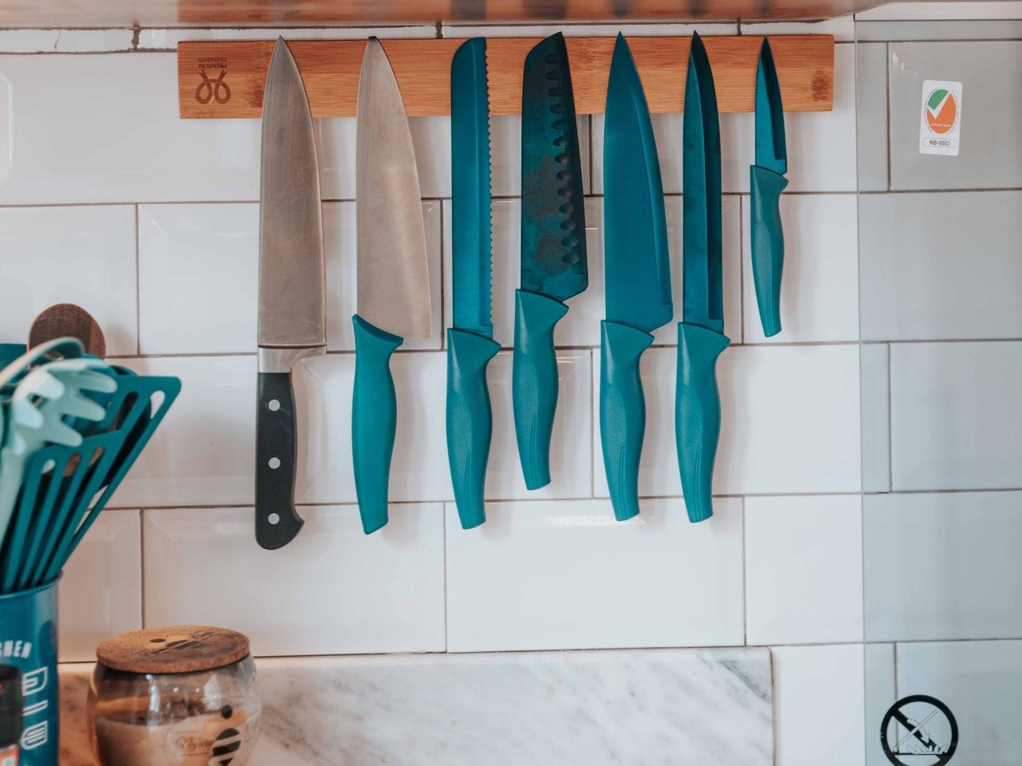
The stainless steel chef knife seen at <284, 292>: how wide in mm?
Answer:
Around 43 mm
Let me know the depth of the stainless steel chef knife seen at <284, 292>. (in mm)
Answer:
Around 926 mm
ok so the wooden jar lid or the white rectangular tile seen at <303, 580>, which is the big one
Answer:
The white rectangular tile
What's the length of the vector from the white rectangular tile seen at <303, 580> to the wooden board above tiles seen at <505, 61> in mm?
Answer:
Around 382 mm
